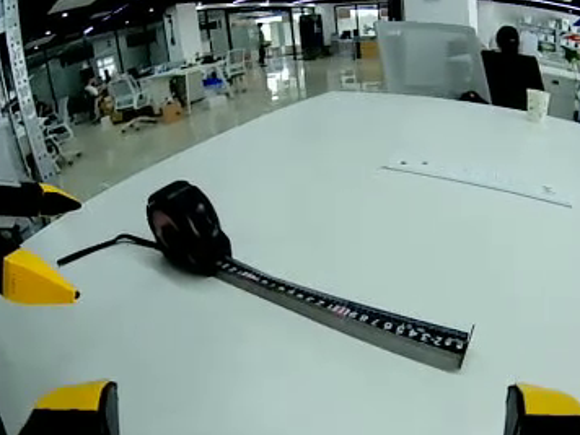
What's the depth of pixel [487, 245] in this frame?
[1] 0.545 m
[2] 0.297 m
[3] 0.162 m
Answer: 2
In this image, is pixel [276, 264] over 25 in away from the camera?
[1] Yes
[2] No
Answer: 2
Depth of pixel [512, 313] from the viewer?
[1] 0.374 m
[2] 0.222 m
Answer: 2
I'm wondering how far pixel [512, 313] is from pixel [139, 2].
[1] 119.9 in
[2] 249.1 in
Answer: 2
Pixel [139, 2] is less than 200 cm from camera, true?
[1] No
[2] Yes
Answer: 1
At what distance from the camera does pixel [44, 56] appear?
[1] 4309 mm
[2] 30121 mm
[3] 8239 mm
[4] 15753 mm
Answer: 1
